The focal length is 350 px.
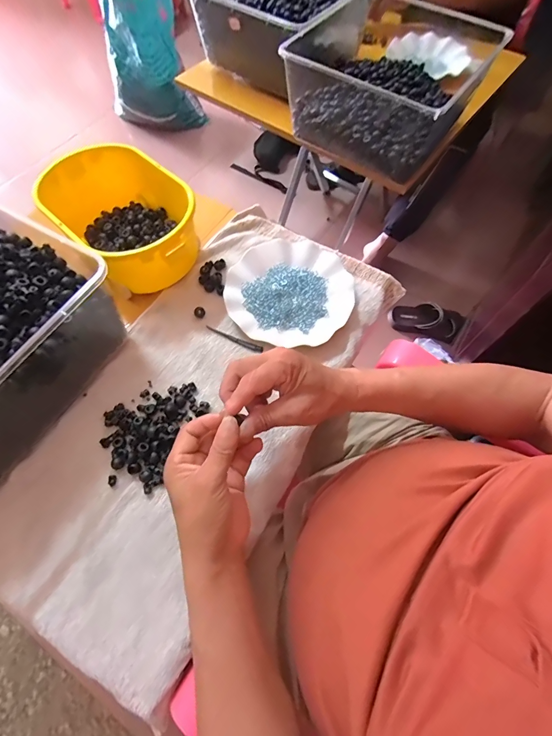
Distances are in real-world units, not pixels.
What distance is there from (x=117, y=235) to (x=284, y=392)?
1.356 feet

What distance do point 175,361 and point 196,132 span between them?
5.126 ft

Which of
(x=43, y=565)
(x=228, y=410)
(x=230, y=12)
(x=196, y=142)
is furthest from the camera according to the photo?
(x=196, y=142)

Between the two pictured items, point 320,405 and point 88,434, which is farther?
point 88,434

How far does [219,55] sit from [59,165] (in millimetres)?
504

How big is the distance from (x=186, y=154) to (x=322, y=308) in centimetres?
149.6

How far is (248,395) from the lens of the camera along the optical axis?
0.33 m

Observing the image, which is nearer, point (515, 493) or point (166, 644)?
point (515, 493)

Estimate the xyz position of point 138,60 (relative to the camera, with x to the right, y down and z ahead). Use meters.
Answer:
(-0.497, -1.110, 1.270)

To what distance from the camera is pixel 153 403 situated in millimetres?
453

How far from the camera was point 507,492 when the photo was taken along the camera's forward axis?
0.25 m

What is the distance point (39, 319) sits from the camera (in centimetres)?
37.0

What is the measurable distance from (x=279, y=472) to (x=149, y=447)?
15.7cm

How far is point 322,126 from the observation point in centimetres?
64.0

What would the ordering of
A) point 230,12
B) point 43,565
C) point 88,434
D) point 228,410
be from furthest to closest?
point 230,12, point 88,434, point 43,565, point 228,410

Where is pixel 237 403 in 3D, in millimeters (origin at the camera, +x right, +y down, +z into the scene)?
(-36, 33, 327)

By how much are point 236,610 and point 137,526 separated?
160 millimetres

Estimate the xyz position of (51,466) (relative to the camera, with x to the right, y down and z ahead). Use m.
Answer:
(-0.266, 0.117, 0.416)

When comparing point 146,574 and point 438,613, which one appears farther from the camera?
point 146,574

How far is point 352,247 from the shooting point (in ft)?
4.33

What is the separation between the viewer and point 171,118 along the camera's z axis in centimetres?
148.6

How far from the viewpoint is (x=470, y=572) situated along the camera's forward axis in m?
0.24

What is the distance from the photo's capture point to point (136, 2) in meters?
1.14
